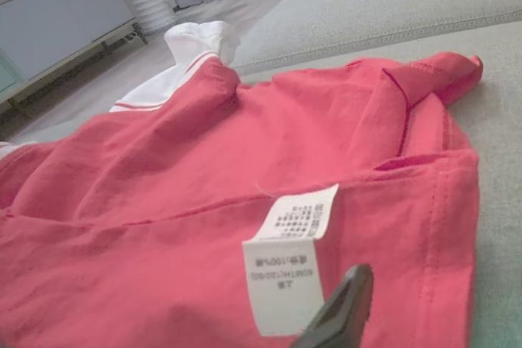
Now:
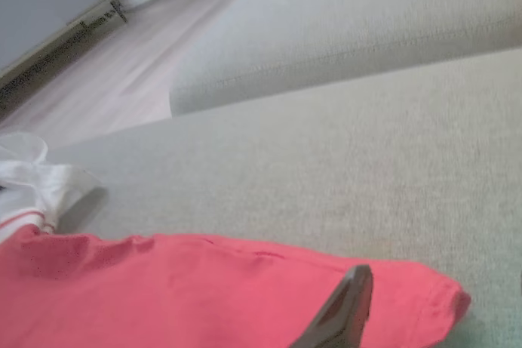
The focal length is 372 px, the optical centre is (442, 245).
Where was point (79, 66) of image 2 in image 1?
[101, 80]
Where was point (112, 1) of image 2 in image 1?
[134, 24]
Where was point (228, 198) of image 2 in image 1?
hidden
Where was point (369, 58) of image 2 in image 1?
[404, 41]
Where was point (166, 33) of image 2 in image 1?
hidden
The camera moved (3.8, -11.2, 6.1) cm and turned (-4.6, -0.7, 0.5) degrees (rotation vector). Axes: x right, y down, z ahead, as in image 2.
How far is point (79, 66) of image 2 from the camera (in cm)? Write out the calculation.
Same point in image 1: (101, 80)
Lens distortion: too large to triangulate
Depth: about 195.0 cm
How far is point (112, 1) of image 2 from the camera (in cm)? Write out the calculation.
Same point in image 1: (134, 24)
Lens distortion: too large to triangulate
Depth: about 234.2 cm
